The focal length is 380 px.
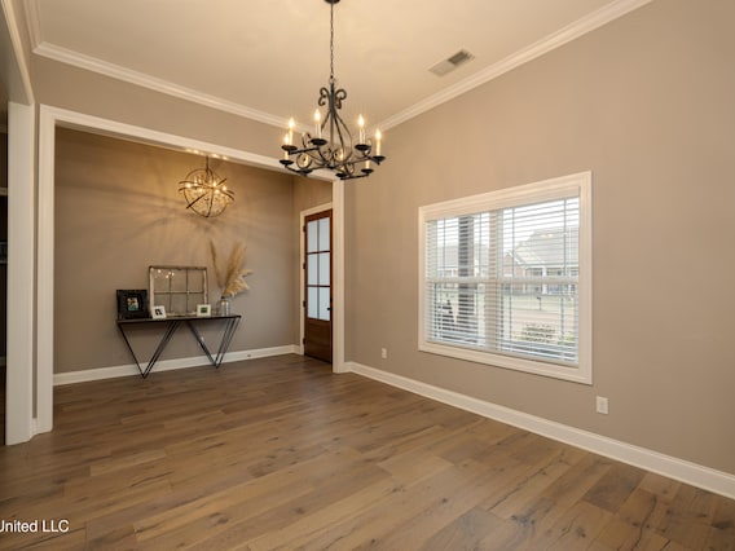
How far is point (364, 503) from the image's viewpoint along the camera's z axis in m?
2.17

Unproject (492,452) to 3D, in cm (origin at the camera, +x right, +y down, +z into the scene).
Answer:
(93, 131, 281)

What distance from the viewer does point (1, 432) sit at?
314cm

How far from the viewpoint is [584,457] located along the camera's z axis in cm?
271

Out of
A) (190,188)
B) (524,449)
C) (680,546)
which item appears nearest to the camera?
(680,546)

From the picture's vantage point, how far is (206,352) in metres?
5.56

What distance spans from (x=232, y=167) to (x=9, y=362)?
383 centimetres

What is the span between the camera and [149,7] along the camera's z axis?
2.75 meters

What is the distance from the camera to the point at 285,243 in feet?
21.2

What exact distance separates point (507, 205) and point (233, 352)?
4519 millimetres

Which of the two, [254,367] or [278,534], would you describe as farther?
[254,367]

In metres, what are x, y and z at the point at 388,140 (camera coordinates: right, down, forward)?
(0.26, -1.65, 4.63)

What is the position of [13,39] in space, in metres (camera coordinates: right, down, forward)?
(-2.07, -1.38, 2.24)

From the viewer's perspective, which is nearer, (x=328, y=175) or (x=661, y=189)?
(x=661, y=189)

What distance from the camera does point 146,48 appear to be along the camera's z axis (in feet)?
10.6

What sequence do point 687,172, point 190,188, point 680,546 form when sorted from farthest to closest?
point 190,188 > point 687,172 > point 680,546

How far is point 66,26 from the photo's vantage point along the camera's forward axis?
2981mm

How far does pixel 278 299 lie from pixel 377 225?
2.48m

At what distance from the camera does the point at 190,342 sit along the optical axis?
550 cm

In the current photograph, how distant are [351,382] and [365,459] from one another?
1983 millimetres

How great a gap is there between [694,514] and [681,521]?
0.14 m

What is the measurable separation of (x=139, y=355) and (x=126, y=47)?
3.65m

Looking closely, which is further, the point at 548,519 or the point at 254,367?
the point at 254,367
